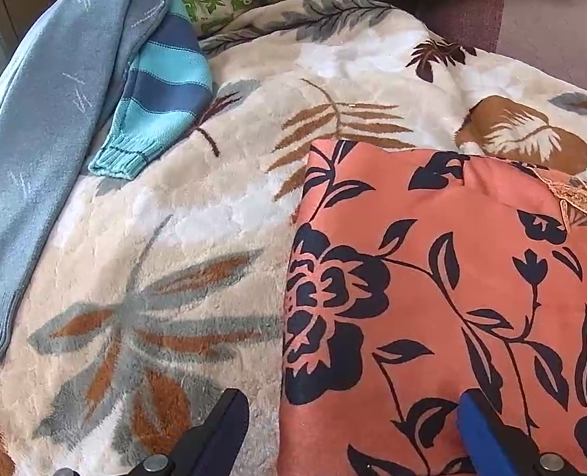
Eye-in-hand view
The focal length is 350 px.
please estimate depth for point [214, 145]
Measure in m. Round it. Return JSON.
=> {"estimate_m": 0.24}
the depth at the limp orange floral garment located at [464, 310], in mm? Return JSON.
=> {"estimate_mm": 123}
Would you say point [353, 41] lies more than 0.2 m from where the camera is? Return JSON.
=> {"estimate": true}
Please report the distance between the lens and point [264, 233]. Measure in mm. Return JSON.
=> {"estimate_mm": 196}
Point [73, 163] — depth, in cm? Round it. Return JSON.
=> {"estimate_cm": 26}
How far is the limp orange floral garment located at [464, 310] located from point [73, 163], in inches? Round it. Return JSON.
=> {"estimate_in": 12}
